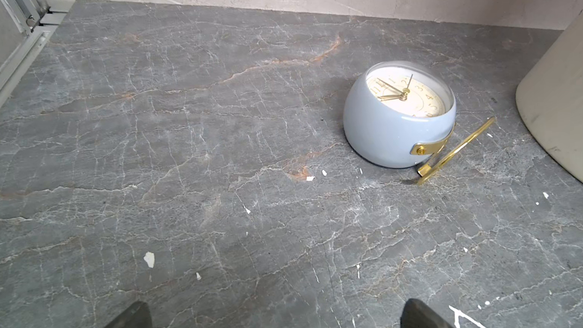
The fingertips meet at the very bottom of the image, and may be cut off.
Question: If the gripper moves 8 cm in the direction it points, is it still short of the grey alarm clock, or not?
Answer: Yes

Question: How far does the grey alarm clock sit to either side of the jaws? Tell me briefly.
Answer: For the grey alarm clock: 8.5 cm to the right.

